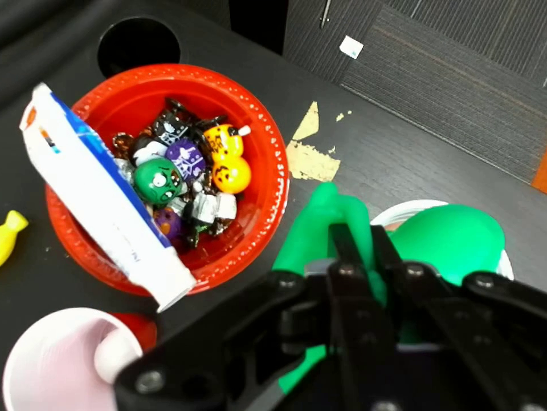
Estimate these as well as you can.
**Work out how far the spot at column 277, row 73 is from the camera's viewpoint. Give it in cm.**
It's 38.2 centimetres away.

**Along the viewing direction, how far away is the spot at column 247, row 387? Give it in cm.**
10.3 centimetres or so.

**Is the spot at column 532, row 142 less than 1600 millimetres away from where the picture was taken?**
yes

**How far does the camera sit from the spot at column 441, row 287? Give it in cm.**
Roughly 11.7 centimetres from the viewpoint.

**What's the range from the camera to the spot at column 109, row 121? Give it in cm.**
32.9 centimetres.

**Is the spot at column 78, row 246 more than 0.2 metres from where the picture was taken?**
yes

